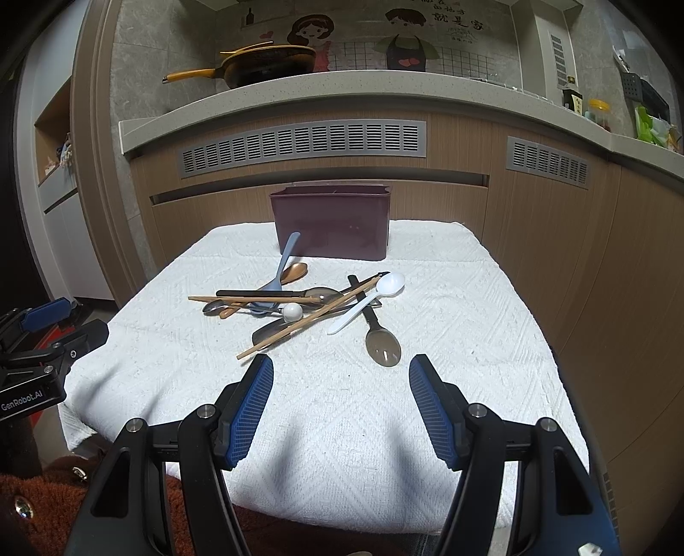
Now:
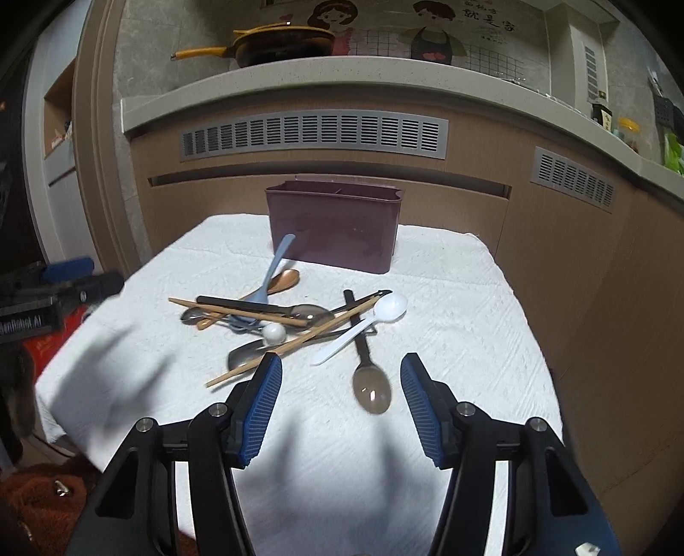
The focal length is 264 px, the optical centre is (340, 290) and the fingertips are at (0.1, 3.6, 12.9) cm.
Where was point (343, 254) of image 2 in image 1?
[343, 247]
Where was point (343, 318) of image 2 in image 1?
[350, 295]
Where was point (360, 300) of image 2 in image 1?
[363, 281]
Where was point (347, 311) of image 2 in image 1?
[353, 290]
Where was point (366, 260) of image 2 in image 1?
[364, 250]
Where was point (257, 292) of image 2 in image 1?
[271, 283]
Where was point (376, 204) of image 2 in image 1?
[370, 200]
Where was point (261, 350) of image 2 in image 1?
[282, 326]
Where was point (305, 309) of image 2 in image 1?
[316, 292]
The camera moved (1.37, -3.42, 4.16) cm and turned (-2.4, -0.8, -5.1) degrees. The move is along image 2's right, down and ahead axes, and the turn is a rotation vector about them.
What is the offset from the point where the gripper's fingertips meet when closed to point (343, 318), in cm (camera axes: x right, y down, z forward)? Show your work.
In image 1: (350, 295)
Lens distortion: small
Without the rotation = (350, 295) rotated by (2.4, 0.8, 5.1) degrees = (354, 285)
Disparity in y = 285 - 318 = -33 px
Pixels from centre = 285 - 290 = -5 px
Depth = (focal length · move down - pixels from centre · move ahead) / disparity = (264 · (-3.42) - (-5) · 4.16) / (-33) = (-902.88 - (-20.8)) / (-33) = -882.08 / (-33) = 26.7 cm
Right of the camera = (x - centre x) · depth / focal length = (343 - 340) · 26.7 / 264 = 0.3 cm
Down from the camera = (y - centre y) · depth / focal length = (318 - 290) · 26.7 / 264 = 2.8 cm
Offset = (right, down, depth) - fingertips = (0.3, 2.8, 26.7) - (0.1, 3.6, 12.9) = (0.2, -0.8, 13.8) cm
Would closing now pinch that exact spot? no
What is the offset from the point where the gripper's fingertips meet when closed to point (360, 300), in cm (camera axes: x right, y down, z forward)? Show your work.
In image 1: (363, 281)
Lens distortion: small
Without the rotation = (363, 281) rotated by (2.4, 0.8, 5.1) degrees = (368, 272)
Disparity in y = 272 - 300 = -28 px
Pixels from centre = 272 - 290 = -18 px
Depth = (focal length · move down - pixels from centre · move ahead) / disparity = (264 · (-3.42) - (-18) · 4.16) / (-28) = (-902.88 - (-74.88)) / (-28) = -828 / (-28) = 29.6 cm
Right of the camera = (x - centre x) · depth / focal length = (360 - 340) · 29.6 / 264 = 2.2 cm
Down from the camera = (y - centre y) · depth / focal length = (300 - 290) · 29.6 / 264 = 1.1 cm
Offset = (right, down, depth) - fingertips = (2.2, 1.1, 29.6) - (0.1, 3.6, 12.9) = (2.1, -2.5, 16.7) cm
Would closing now pinch that exact spot? no
